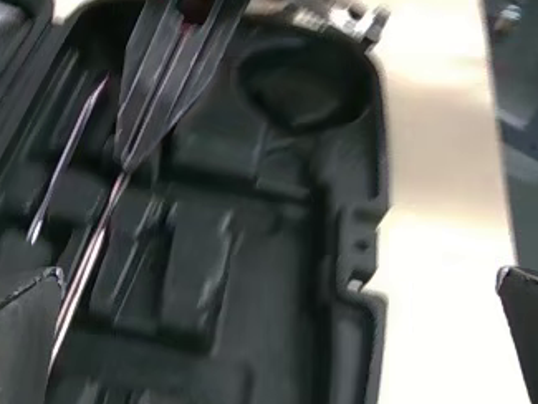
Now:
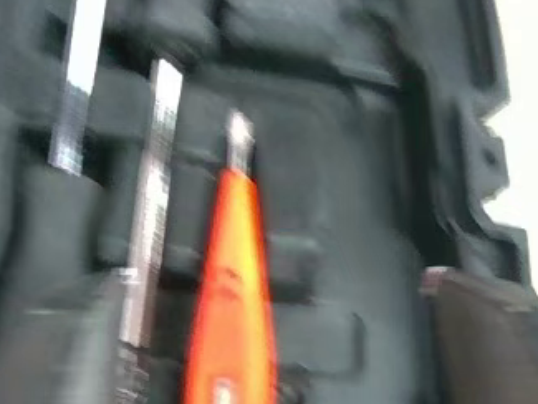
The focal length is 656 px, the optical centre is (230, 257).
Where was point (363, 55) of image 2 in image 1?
[282, 178]
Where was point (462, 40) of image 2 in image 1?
[361, 167]
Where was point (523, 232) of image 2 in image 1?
[382, 300]
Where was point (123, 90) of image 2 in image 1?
[83, 189]
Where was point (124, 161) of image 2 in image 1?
[75, 237]
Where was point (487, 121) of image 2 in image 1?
[371, 224]
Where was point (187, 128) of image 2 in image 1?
[124, 216]
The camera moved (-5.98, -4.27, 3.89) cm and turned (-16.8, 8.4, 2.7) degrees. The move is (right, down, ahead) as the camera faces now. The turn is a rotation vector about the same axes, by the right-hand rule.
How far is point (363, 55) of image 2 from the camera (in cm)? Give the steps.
Same point in image 1: (282, 178)
Lens distortion: small
Corrected for the turn = (282, 178) rotated by (16.8, -8.4, -2.7) degrees = (176, -31)
Shift in x = 176 − 363 = -187 px
Pixels from centre = 176 − 230 = -54 px
Depth = (focal length × move right − pixels from centre × move ahead) ÷ shift = (656 × (-5.98) − (-54) × 3.89) ÷ (-187) = (-3922.88 − (-210.06)) ÷ (-187) = -3712.82 ÷ (-187) = 19.9 cm
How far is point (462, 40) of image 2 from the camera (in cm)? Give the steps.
Same point in image 1: (361, 167)
Lens distortion: small
Corrected for the turn = (361, 167) rotated by (16.8, -8.4, -2.7) degrees = (260, -44)
Shift in x = 260 − 462 = -202 px
Pixels from centre = 260 − 230 = 30 px
Depth = (focal length × move right − pixels from centre × move ahead) ÷ shift = (656 × (-5.98) − 30 × 3.89) ÷ (-202) = (-3922.88 − 116.7) ÷ (-202) = -4039.58 ÷ (-202) = 20.0 cm
